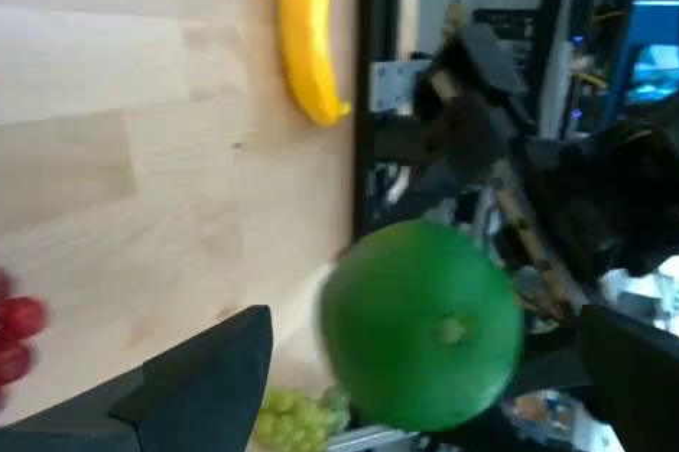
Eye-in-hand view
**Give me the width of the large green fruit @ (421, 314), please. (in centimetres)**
Approximately 5.6 cm.

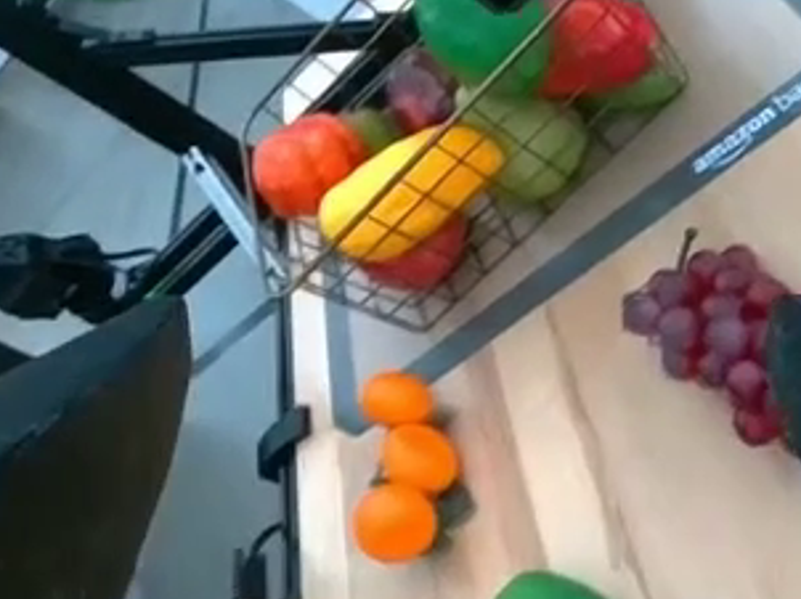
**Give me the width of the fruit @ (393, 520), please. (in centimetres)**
Approximately 4.4 cm.

